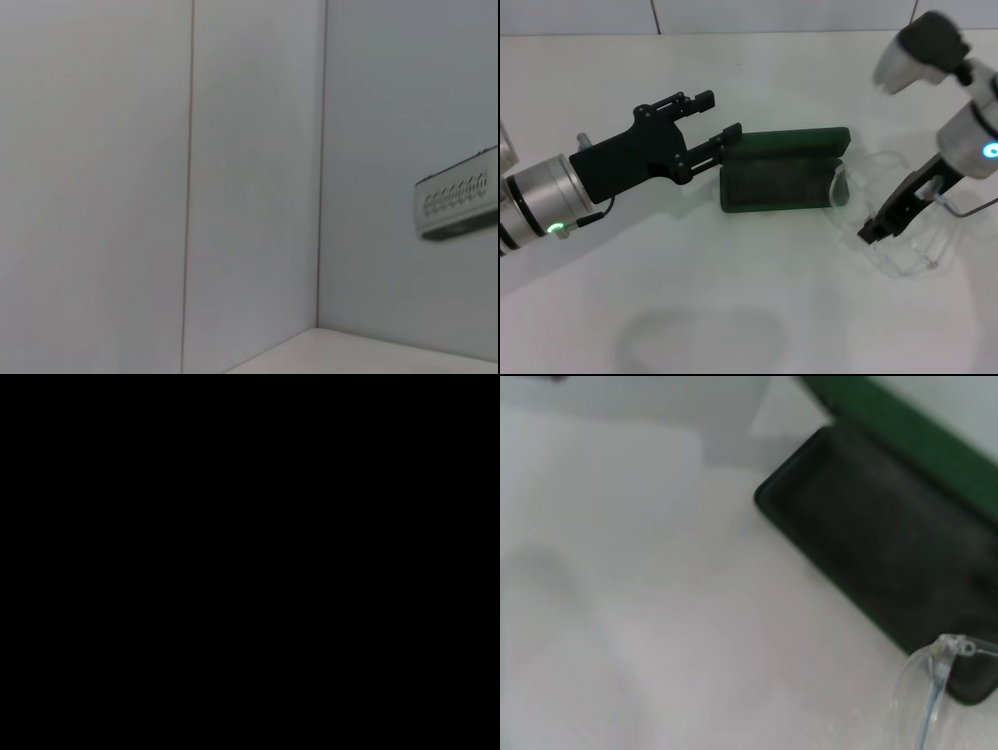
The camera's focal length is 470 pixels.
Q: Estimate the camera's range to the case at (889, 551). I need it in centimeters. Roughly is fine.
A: roughly 25 centimeters
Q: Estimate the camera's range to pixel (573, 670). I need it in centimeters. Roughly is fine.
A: roughly 28 centimeters
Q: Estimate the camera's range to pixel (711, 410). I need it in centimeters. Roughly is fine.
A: roughly 31 centimeters
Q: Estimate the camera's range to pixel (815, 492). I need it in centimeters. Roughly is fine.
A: roughly 27 centimeters
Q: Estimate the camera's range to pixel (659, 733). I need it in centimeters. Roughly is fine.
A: roughly 26 centimeters
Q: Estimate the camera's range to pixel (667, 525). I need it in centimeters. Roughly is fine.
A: roughly 29 centimeters
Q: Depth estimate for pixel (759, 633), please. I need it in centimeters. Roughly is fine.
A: roughly 26 centimeters
